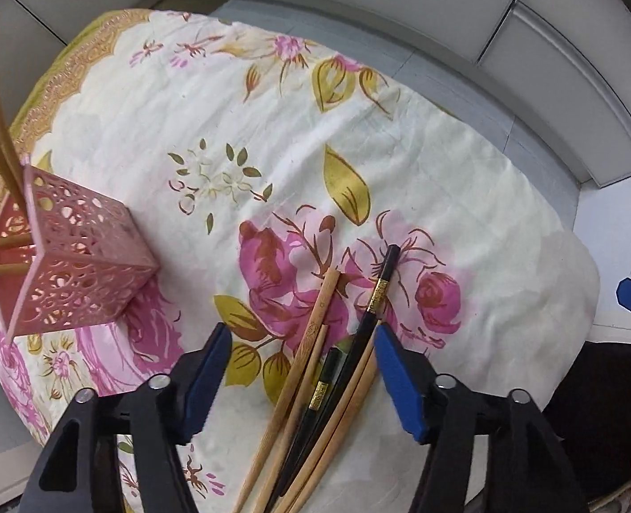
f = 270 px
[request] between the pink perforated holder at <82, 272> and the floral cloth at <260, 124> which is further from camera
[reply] The floral cloth
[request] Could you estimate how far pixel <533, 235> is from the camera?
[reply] 15.1 centimetres
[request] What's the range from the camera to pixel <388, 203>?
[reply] 16.2 centimetres
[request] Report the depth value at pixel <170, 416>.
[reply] 6.2 centimetres
